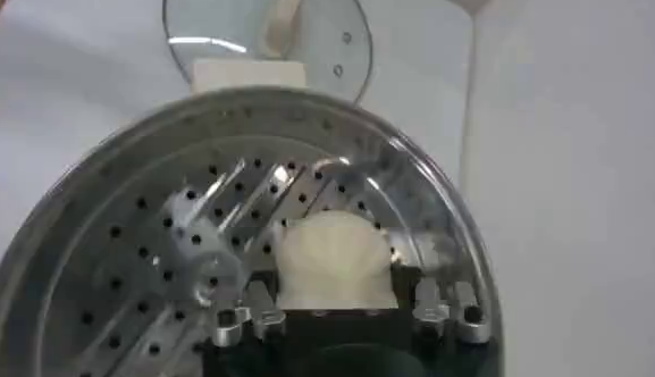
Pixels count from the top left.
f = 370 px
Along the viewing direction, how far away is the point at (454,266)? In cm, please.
About 28 cm.
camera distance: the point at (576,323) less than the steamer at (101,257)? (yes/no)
no
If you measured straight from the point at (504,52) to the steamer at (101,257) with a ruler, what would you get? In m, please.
Best guess: 0.58 m.
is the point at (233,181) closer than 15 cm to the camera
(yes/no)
no
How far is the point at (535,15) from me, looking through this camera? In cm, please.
52 cm or so.
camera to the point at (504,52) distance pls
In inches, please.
Approximately 22 in.
